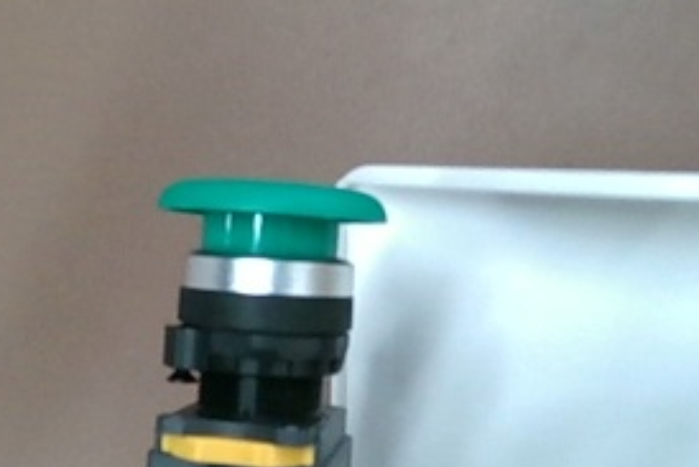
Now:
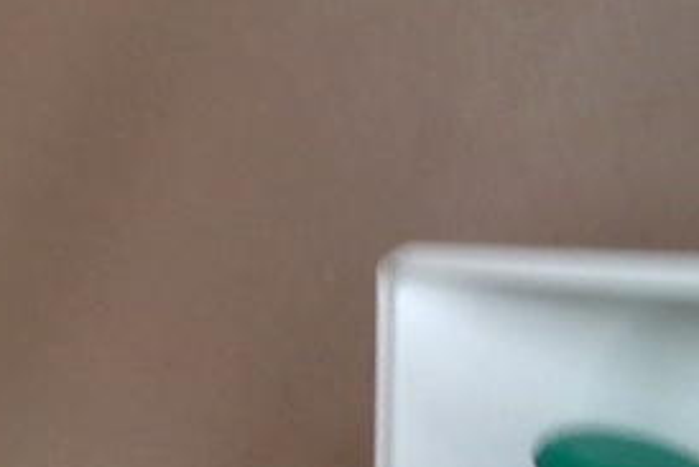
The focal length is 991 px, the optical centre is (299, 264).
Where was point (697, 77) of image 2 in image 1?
[613, 20]
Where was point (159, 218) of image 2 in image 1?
[139, 144]
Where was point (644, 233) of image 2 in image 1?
[565, 156]
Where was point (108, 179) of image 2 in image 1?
[92, 109]
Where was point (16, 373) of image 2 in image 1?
[10, 285]
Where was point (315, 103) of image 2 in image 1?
[278, 40]
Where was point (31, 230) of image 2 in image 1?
[22, 156]
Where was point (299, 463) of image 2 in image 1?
hidden
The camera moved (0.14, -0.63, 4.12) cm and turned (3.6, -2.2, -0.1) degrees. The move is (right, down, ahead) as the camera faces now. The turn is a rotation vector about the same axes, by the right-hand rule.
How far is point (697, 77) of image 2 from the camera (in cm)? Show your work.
In image 1: (613, 20)
Lens distortion: small
Corrected for the turn = (613, 20) rotated by (-3.6, 2.2, 0.1) degrees = (651, 83)
Shift in x = 651 - 697 = -46 px
Pixels from centre = 651 - 299 = 352 px
Depth = (focal length × move right - pixels from centre × move ahead) / shift = (991 × 0.14 - 352 × 4.12) / (-46) = (138.74 - 1450.24) / (-46) = -1311.5 / (-46) = 28.5 cm
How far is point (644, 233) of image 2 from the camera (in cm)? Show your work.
In image 1: (565, 156)
Lens distortion: small
Corrected for the turn = (565, 156) rotated by (-3.6, 2.2, 0.1) degrees = (605, 218)
Shift in x = 605 - 644 = -39 px
Pixels from centre = 605 - 299 = 306 px
Depth = (focal length × move right - pixels from centre × move ahead) / shift = (991 × 0.14 - 306 × 4.12) / (-39) = (138.74 - 1260.72) / (-39) = -1121.98 / (-39) = 28.8 cm
